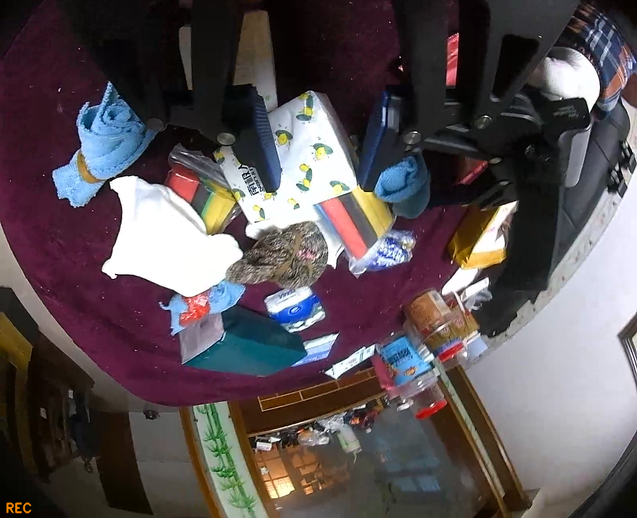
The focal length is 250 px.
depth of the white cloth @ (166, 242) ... 12.9 centimetres
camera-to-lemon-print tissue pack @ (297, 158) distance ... 11.7 centimetres
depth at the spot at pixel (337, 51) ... 11.6 centimetres
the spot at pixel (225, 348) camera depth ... 22.1 centimetres
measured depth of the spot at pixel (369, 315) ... 41.1 centimetres
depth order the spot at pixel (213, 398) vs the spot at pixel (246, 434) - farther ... The spot at pixel (246, 434)
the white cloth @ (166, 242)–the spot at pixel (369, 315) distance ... 35.6 centimetres
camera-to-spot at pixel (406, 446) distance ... 109.7 centimetres
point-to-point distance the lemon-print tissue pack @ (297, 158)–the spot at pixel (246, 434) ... 118.3 centimetres
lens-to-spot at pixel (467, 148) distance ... 11.5 centimetres
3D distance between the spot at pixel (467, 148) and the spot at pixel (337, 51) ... 10.0 centimetres
